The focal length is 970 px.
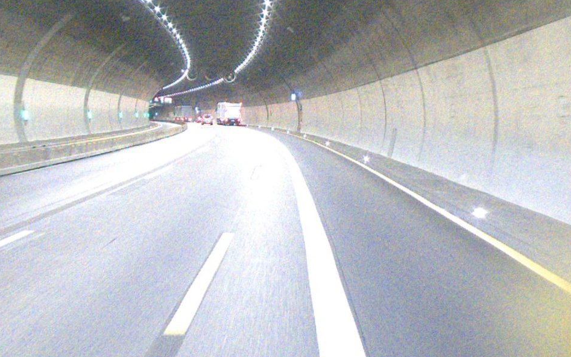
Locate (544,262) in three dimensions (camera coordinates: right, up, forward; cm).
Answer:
(285, -88, 1071)

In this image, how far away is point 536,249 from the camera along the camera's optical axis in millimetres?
11558

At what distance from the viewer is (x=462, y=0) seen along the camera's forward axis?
20.4m

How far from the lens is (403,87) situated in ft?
113

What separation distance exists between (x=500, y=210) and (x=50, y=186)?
1014cm

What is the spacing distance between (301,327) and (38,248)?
206 inches

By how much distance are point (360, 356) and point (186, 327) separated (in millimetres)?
1519

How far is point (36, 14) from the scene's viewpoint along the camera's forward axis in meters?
41.8

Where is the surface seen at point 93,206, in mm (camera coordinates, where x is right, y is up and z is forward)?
(-3292, -448, 16974)

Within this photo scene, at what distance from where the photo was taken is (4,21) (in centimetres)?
3876

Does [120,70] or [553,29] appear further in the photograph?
[120,70]

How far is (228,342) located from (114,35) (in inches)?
2172

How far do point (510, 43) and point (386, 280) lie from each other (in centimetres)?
997

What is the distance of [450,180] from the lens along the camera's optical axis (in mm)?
24996

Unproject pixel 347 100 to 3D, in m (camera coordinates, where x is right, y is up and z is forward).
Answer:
(3.63, 4.39, 57.19)

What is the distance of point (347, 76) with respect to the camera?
171 ft

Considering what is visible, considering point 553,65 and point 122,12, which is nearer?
point 553,65

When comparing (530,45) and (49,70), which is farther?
(49,70)

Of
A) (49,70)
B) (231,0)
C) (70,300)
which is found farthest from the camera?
(231,0)

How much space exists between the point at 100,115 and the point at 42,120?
2164 cm

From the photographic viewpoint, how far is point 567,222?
1460 cm

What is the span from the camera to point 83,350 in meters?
6.59

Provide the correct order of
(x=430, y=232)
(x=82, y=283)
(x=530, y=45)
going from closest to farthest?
(x=82, y=283), (x=430, y=232), (x=530, y=45)
